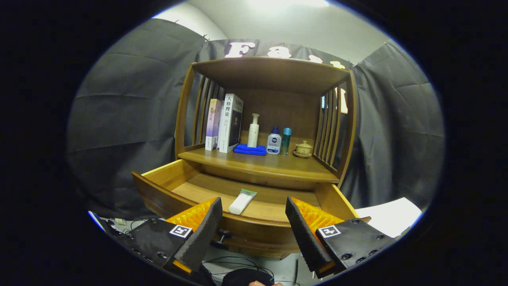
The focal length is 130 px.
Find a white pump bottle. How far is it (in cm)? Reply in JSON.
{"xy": [254, 127], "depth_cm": 58.2}
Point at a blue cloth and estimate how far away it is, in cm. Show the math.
Location: (258, 151)
Endpoints: (234, 148), (265, 150)
Span in pixels = √((265 − 234)² + (150 − 148)²) = 31 px
True span ≈ 12.9 cm
Distance = focal length × true span / span in pixels = 130 × 12.9 / 31 = 54.1 cm
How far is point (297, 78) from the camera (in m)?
0.422
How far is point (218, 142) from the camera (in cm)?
56.3
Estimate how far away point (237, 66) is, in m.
0.367
